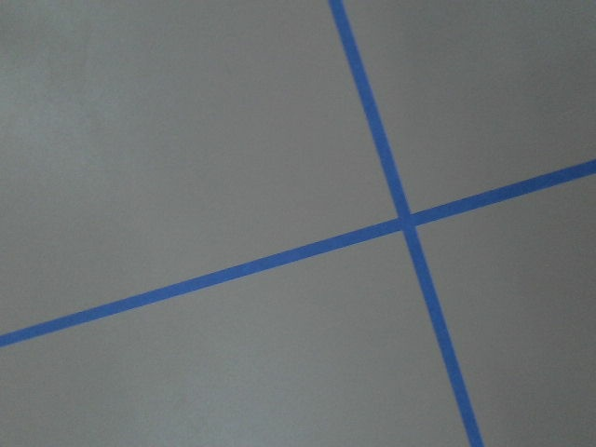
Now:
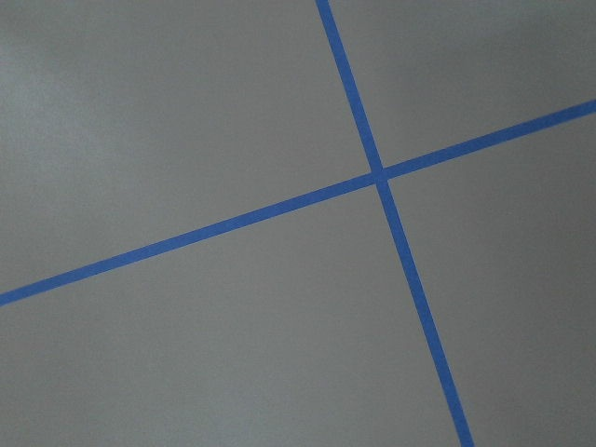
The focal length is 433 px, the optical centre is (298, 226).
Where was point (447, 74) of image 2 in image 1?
[486, 110]
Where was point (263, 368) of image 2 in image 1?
[282, 414]
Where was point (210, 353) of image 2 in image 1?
[229, 398]
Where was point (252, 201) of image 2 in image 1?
[271, 245]
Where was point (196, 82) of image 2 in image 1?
[209, 115]
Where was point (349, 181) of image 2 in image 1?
[375, 226]
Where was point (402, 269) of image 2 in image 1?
[429, 320]
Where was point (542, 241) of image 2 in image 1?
[581, 295]
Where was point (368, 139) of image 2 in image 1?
[396, 181]
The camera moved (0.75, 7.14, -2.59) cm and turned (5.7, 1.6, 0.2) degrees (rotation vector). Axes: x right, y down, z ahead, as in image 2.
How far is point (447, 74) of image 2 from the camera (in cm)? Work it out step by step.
Match in image 1: (486, 110)
Lens distortion: small
With the camera's turn undone = (486, 110) rotated by (-5.7, -1.6, -0.2) degrees = (468, 156)
Disparity in y = 156 − 74 = 82 px
Pixels from centre = 156 − 226 = -70 px
Depth = (focal length × move down − pixels from centre × move ahead) / disparity = (433 × 7.14 − (-70) × (-2.59)) / 82 = (3091.62 − 181.3) / 82 = 2910.32 / 82 = 35.5 cm
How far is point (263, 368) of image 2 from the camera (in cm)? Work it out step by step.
Match in image 1: (282, 414)
Lens distortion: small
With the camera's turn undone = (282, 414) rotated by (-5.7, -1.6, -0.2) degrees = (270, 468)
Disparity in y = 468 − 368 = 100 px
Pixels from centre = 468 − 226 = 242 px
Depth = (focal length × move down − pixels from centre × move ahead) / disparity = (433 × 7.14 − 242 × (-2.59)) / 100 = (3091.62 − (-626.78)) / 100 = 3718.4 / 100 = 37.2 cm
